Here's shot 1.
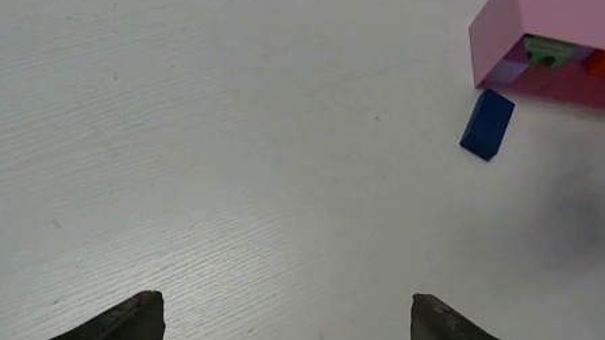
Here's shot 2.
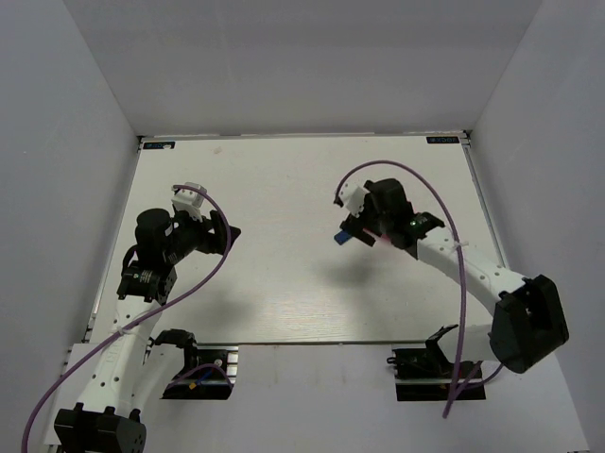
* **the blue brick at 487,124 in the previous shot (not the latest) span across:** 0.03 m
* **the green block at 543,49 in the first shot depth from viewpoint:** 0.44 m
